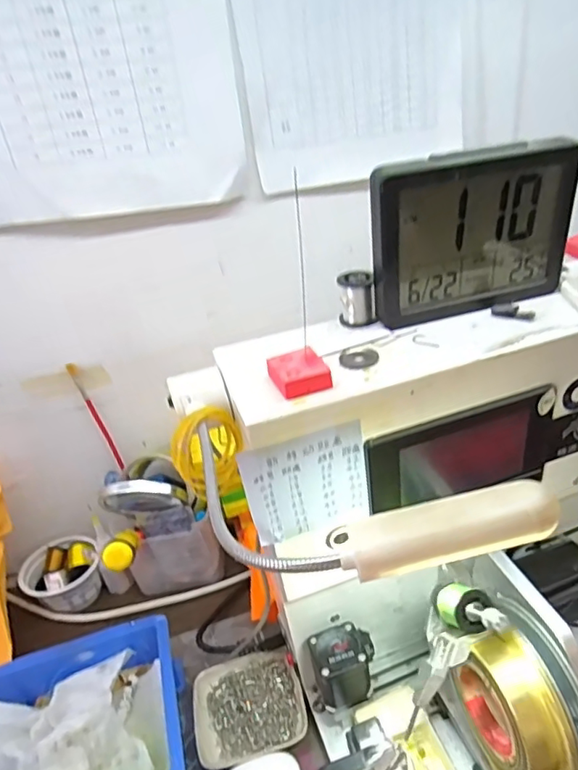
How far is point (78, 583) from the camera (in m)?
0.615
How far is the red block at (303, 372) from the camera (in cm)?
32.4
